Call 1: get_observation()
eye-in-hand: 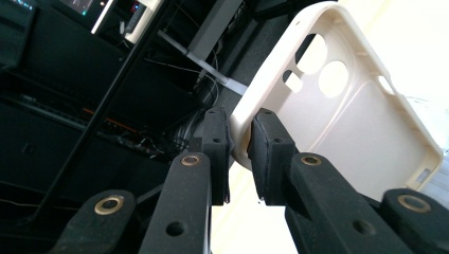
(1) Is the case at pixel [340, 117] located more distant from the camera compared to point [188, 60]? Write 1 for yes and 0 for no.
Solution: 0
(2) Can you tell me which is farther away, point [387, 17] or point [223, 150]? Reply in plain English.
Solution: Of the two, point [387, 17] and point [223, 150], the farther is point [387, 17].
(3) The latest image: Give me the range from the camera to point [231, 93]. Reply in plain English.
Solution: Measured from the camera, point [231, 93] is 157.2 cm away.
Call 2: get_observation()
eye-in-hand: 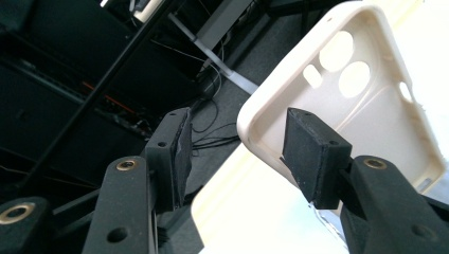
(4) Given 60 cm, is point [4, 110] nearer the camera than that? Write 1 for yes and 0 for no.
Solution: 0
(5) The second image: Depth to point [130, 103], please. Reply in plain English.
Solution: The camera is separated from point [130, 103] by 164.0 cm.
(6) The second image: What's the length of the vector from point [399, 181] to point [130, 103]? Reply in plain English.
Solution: From point [399, 181] to point [130, 103] it is 174.3 cm.
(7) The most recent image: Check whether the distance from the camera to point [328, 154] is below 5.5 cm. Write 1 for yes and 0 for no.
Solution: 0
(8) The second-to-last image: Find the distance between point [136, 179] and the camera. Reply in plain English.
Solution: The distance between the lens and point [136, 179] is 130.8 cm.
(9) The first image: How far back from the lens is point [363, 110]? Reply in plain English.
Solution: The camera sees point [363, 110] at a depth of 15.8 cm.
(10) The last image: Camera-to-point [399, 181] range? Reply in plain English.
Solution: Point [399, 181] is at a depth of 6.1 cm.
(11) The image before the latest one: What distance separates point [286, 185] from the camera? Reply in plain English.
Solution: The estimated depth of point [286, 185] from the camera is 8.0 cm.
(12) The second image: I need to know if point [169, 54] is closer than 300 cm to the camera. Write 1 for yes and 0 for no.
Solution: 1
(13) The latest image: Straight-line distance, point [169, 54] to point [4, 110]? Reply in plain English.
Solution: The segment joining point [169, 54] and point [4, 110] has a length of 94.7 cm.
